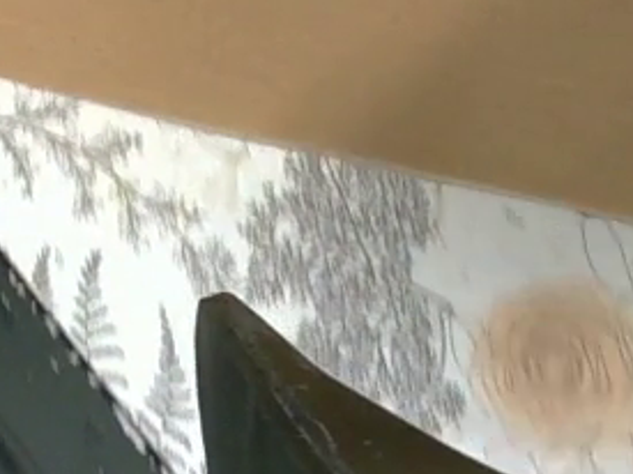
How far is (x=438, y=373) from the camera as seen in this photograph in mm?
280

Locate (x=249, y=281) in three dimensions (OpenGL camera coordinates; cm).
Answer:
(-2.1, -1.3, -29.8)

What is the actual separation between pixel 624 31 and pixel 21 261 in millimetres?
202

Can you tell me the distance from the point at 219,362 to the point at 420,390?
0.162 m

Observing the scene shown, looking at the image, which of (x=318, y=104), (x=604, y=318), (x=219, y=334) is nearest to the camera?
(x=219, y=334)

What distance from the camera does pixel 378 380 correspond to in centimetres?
28.6

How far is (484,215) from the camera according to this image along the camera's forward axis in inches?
10.76

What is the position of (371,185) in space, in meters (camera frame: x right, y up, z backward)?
(0.014, 0.014, -0.283)

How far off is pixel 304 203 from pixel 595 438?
9.4 centimetres

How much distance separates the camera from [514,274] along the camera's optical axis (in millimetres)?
272

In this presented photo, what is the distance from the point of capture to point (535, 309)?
0.271m

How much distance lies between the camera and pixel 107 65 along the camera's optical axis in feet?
0.805

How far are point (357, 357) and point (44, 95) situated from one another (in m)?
0.132

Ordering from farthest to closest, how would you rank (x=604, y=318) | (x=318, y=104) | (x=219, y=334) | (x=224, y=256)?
(x=224, y=256) → (x=604, y=318) → (x=318, y=104) → (x=219, y=334)

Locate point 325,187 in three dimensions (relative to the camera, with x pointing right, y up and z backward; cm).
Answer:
(0.1, 1.4, -28.8)

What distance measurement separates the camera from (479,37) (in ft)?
0.712

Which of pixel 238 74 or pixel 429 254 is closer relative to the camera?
pixel 238 74

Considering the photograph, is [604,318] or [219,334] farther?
[604,318]

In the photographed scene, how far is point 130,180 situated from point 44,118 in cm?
3.9

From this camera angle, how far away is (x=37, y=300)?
325 millimetres

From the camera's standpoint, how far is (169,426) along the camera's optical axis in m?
0.309

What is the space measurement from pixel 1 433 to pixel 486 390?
163 mm
